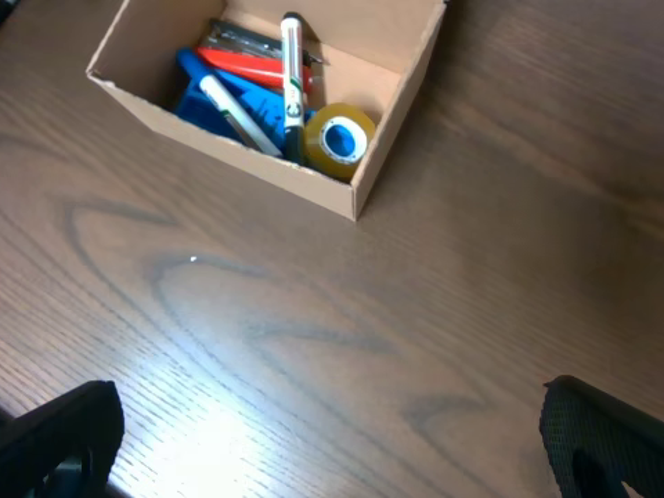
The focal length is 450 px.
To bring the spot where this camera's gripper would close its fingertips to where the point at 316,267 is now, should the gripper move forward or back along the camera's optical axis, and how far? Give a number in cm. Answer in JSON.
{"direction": "forward", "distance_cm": 26.4}

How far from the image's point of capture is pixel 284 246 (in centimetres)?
36.2

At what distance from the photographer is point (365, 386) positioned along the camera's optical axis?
34.5cm

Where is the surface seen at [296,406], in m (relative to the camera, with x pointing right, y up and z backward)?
(-0.027, -0.121, -0.345)

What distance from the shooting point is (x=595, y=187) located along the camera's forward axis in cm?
35.6

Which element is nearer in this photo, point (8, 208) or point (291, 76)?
point (291, 76)

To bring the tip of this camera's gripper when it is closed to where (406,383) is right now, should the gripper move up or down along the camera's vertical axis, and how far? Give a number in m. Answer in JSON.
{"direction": "down", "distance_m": 0.068}

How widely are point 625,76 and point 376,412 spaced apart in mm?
338

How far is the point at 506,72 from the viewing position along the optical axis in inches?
14.65

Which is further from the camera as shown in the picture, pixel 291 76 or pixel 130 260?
pixel 130 260

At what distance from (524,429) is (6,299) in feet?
1.401

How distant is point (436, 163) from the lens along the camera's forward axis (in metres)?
0.365

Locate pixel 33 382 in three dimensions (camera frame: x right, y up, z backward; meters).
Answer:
(-0.241, -0.108, -0.358)

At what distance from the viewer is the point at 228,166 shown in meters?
0.373

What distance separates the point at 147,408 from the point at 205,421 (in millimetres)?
48

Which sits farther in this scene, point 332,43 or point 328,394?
point 332,43

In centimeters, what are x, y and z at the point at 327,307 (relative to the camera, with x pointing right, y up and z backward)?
(-0.4, -4.6, -35.4)

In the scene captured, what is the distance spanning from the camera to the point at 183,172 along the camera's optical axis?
14.75 inches

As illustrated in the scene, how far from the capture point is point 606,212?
0.353m

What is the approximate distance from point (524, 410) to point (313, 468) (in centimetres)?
16.5

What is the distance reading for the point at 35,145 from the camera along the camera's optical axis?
38.5cm

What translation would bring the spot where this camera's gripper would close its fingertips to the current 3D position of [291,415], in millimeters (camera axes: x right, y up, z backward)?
(-30, -94, -250)

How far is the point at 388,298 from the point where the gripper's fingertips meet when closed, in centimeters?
26.2

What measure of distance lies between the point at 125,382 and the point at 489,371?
0.285 m

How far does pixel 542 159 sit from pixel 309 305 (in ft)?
0.724
